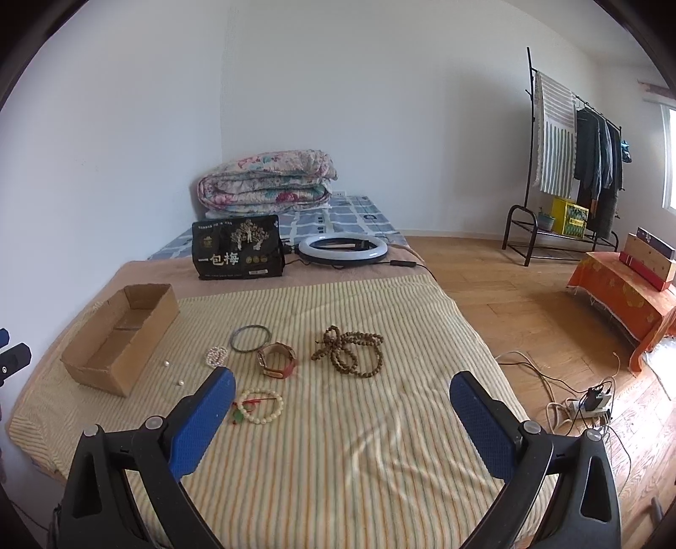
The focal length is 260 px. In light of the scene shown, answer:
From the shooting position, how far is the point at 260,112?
54.64 inches

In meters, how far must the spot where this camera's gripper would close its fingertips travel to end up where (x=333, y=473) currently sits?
0.182

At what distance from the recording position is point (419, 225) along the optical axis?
187.7 centimetres

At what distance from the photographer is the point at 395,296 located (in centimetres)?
52.6

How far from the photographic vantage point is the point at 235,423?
27.7cm

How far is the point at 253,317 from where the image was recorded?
0.471 metres

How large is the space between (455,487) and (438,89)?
6.845 ft

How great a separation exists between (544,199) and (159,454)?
237.0cm

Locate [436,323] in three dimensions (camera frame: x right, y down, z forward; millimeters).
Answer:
(175, 54, 447)

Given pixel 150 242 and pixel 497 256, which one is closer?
pixel 150 242

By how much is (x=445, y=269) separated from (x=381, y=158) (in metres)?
0.878

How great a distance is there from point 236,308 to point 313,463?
0.351m

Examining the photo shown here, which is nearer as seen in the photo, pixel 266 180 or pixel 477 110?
pixel 266 180

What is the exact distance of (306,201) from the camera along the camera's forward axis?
4.241 feet

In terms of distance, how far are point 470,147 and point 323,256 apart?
1.690m

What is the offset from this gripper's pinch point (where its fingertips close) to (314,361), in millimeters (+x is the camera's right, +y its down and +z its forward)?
(-38, 65, 249)

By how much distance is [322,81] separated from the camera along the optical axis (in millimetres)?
1302

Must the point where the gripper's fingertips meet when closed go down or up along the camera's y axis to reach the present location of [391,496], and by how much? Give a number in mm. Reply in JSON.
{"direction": "down", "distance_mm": 170}

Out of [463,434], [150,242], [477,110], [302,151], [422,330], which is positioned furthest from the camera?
[477,110]

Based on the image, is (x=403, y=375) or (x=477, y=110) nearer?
(x=403, y=375)

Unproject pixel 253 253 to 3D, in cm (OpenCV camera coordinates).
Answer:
(-20.6, -9.7, 59.6)

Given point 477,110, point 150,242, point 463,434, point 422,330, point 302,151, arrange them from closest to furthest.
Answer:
point 463,434
point 422,330
point 150,242
point 302,151
point 477,110

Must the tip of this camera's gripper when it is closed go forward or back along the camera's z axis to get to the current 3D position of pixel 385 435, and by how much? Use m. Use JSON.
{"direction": "forward", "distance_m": 0.139}

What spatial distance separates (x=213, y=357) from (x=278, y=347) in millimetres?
111

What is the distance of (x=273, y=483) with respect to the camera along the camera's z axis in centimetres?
21.3

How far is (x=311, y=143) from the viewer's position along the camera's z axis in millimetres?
1533

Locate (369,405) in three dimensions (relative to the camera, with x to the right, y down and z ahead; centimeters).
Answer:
(3.8, 14.1, 30.6)
